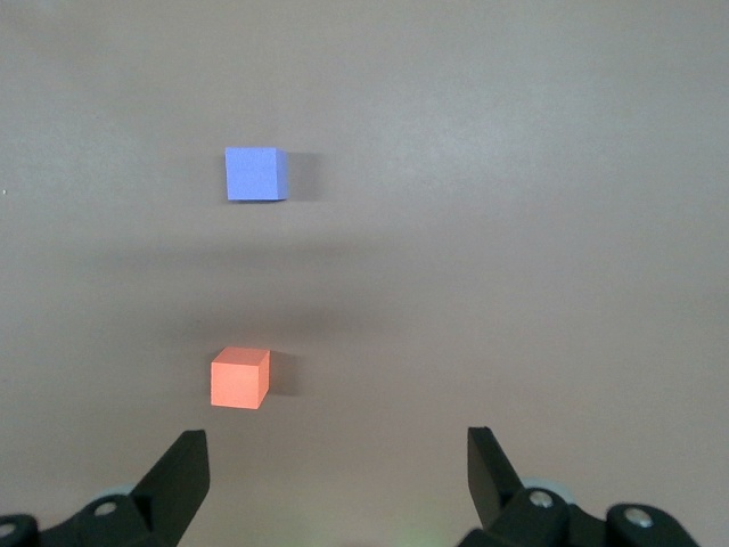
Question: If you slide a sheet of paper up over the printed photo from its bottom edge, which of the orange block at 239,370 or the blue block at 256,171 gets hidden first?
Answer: The orange block

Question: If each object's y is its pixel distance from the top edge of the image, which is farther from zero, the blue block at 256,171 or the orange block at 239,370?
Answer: The orange block

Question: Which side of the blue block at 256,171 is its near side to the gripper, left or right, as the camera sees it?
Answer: Right

